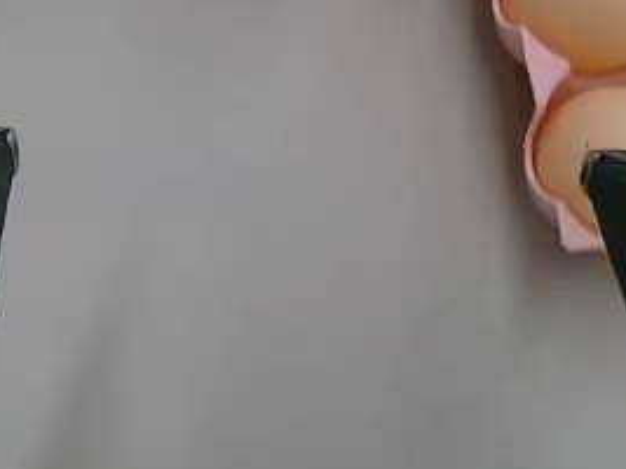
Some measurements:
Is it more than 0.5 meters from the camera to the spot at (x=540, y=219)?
no
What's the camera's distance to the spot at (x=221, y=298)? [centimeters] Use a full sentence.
The range from the camera to the spot at (x=221, y=298) is 22 centimeters.
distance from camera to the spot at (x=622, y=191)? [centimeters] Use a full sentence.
In this image, the depth of the spot at (x=622, y=191) is roughly 10 centimeters.
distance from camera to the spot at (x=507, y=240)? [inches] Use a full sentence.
The depth of the spot at (x=507, y=240) is 10 inches.
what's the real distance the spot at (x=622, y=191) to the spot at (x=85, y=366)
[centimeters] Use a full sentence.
The spot at (x=622, y=191) and the spot at (x=85, y=366) sit about 14 centimeters from each other.
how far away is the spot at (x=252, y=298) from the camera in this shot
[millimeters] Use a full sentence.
Seen from the camera, the spot at (x=252, y=298) lies at a depth of 223 millimeters.
